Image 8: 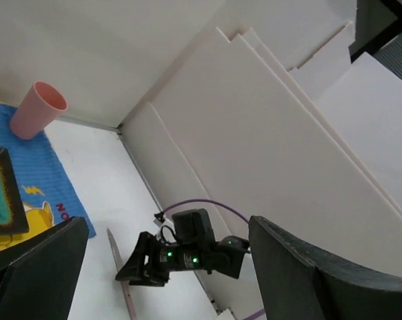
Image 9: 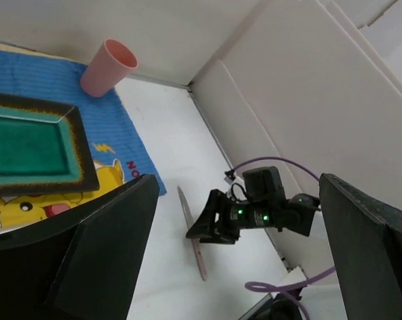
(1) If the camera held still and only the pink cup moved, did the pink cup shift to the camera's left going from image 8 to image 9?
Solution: no
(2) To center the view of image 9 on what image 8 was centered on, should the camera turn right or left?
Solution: right
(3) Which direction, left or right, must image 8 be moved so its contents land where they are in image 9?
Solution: right
